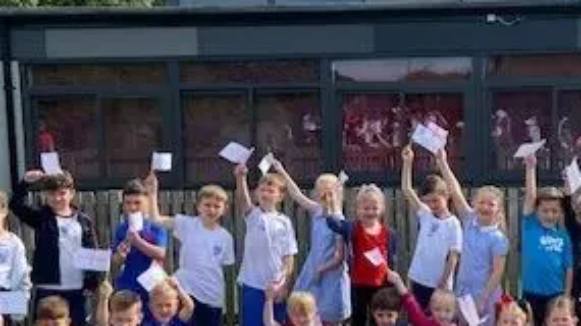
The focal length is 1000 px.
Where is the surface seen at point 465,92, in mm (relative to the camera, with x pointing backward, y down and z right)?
(-14461, -1035, 2558)

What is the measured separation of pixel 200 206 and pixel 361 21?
8.03m

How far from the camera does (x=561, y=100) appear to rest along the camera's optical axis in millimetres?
14265

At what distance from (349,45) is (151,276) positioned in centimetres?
868

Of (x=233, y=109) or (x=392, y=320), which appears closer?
(x=392, y=320)

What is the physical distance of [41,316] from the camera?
628 centimetres

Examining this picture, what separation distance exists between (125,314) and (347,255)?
169cm

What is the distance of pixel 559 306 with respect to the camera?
233 inches

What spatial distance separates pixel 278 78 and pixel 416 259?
8.33m

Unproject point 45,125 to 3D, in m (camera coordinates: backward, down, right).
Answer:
(-15.63, -0.54, -3.62)

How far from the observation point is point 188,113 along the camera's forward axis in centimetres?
1522

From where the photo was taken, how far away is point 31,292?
24.3ft

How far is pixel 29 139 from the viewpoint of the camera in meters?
15.7

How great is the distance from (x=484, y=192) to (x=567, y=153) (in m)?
7.78

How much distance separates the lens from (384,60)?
48.4 feet

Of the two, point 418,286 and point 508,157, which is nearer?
point 418,286

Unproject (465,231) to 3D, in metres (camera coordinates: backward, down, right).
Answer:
(-6.95, 0.48, 1.24)

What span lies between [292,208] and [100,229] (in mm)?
1684

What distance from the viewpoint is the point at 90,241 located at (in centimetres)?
710

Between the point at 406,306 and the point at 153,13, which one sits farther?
the point at 153,13

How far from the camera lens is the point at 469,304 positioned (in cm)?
622
